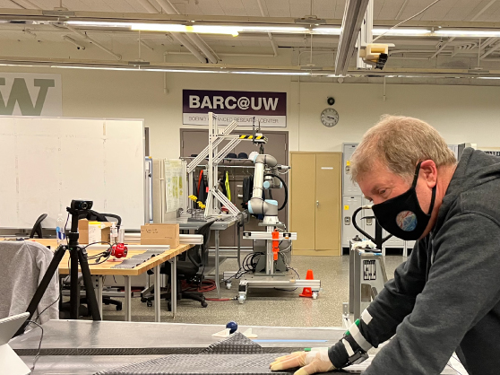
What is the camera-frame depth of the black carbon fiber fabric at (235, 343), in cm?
182.6
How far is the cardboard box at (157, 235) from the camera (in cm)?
522.7
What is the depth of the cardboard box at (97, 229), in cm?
495.3
